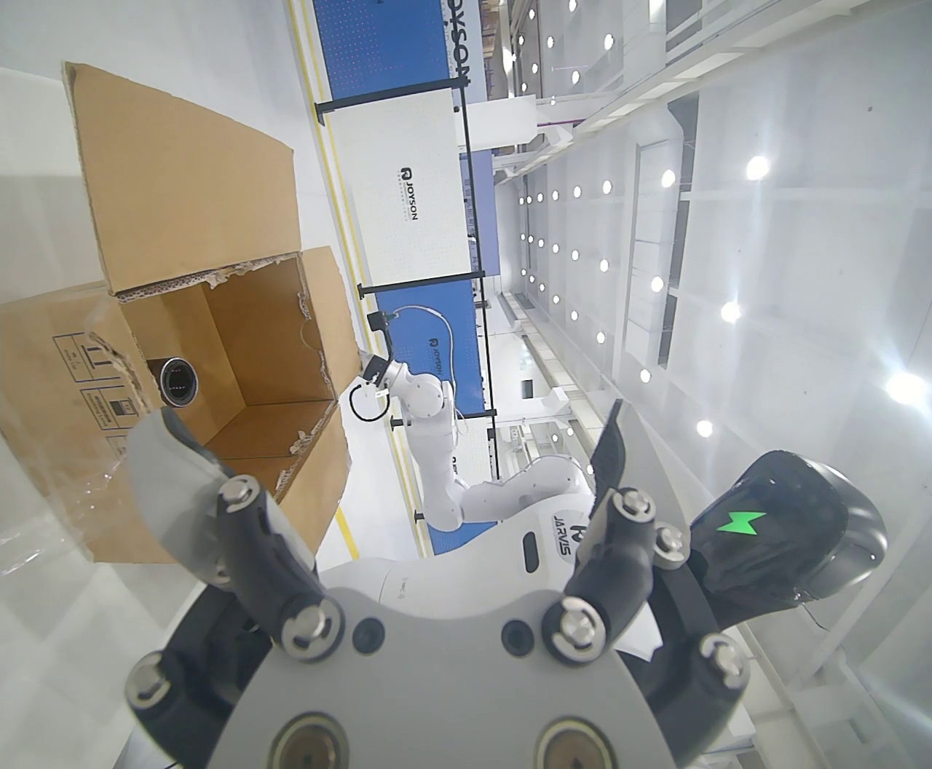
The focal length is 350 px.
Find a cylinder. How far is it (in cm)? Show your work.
Position in the image: (178, 381)
Endpoints: (167, 358), (187, 405)
Size in pixels = √((187 - 167)² + (405 - 358)²) = 51 px
True size ≈ 5.0 cm
Distance from the camera = focal length × true size / size in pixels = 350 × 5.0 / 51 = 34.3 cm
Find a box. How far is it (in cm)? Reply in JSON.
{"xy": [239, 349], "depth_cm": 52.1}
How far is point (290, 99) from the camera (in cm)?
204.4
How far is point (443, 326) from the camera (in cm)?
321.0
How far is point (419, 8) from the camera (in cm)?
211.3
